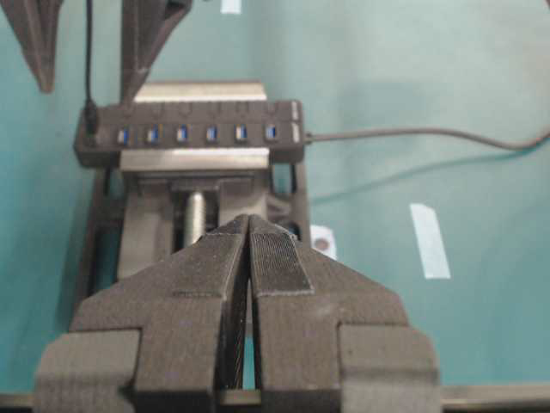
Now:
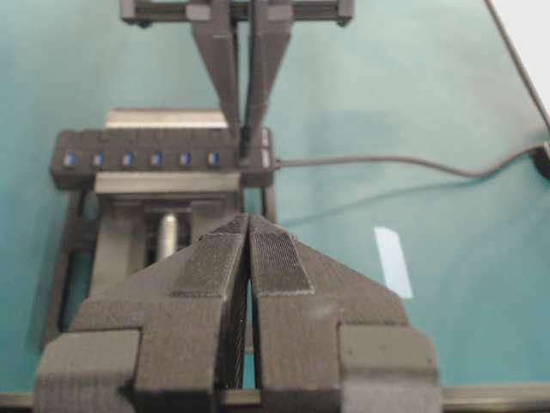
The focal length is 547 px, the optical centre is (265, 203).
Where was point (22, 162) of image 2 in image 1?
[47, 138]
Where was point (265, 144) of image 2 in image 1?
[295, 117]
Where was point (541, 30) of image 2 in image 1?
out of view
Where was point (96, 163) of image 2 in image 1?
[120, 139]
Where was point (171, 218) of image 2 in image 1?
[198, 196]
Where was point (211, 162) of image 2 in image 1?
[239, 137]
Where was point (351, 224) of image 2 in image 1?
[385, 200]
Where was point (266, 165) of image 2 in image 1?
[296, 140]
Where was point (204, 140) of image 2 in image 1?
[232, 114]
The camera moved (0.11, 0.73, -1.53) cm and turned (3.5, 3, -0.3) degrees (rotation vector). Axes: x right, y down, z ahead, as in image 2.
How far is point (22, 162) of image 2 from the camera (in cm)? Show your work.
Match in image 1: (47, 138)
Lens distortion: small
With the camera's turn undone = (47, 138) rotated by (-3.5, -3, 0.3) degrees = (15, 169)
Parallax in x = 15 − 22 = -7 px, too small to triangulate
Estimated depth ≈ 45.5 cm
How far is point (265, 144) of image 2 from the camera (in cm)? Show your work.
Match in image 1: (295, 117)
Lens distortion: small
With the camera's turn undone = (295, 117) rotated by (-3.5, -3, 0.3) degrees = (267, 151)
Parallax in y = 151 − 144 = 7 px, too small to triangulate
Estimated depth ≈ 41.2 cm
